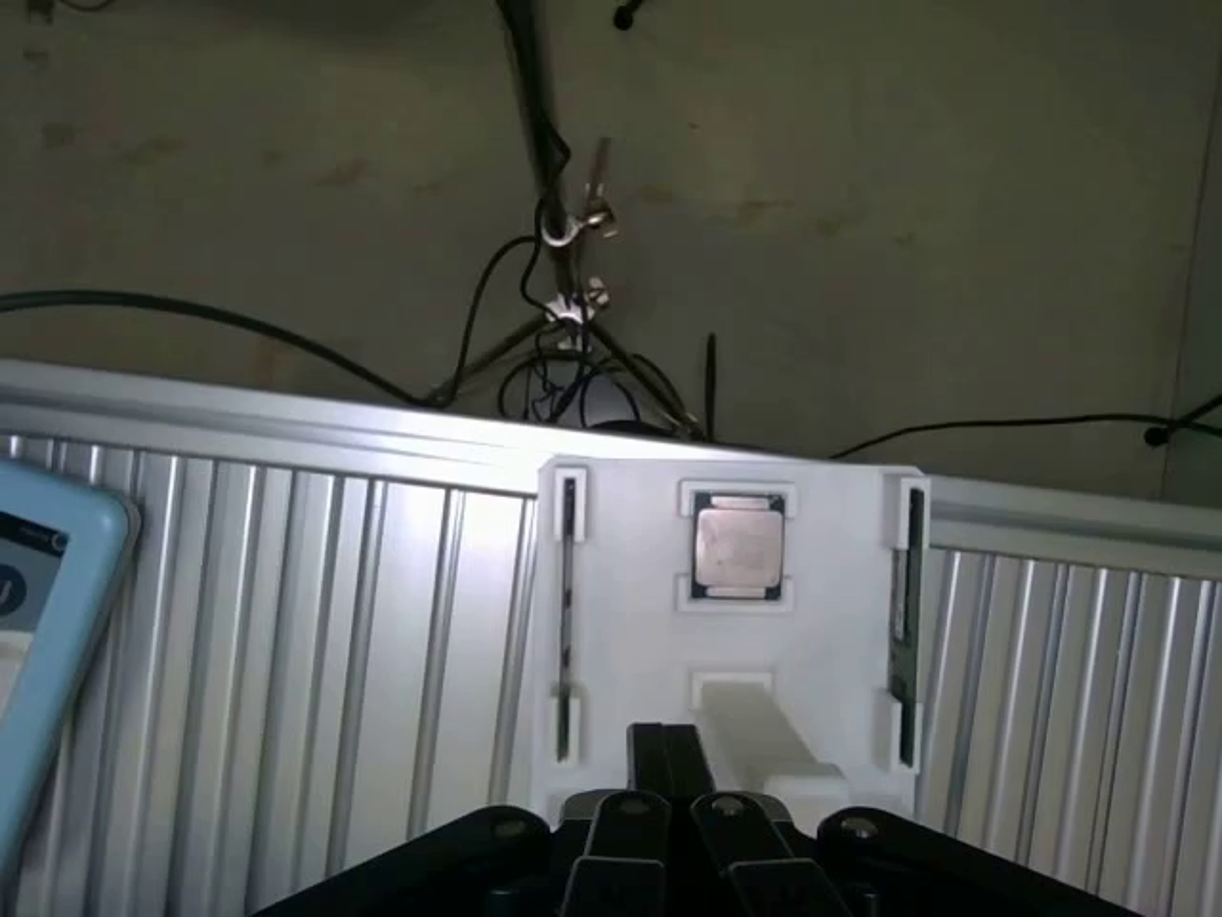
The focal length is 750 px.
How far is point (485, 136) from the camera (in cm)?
124.2
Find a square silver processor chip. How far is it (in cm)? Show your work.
Position in the image: (739, 530)
Opposite edges: (737, 599), (739, 496)
Size in pixels = √((739 - 737)² + (599 - 496)²) = 103 px
Real size ≈ 5.0 cm
Distance = focal length × real size / size in pixels = 750 × 5.0 / 103 = 36.4 cm
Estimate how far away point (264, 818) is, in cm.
38.0
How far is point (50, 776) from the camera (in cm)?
37.6
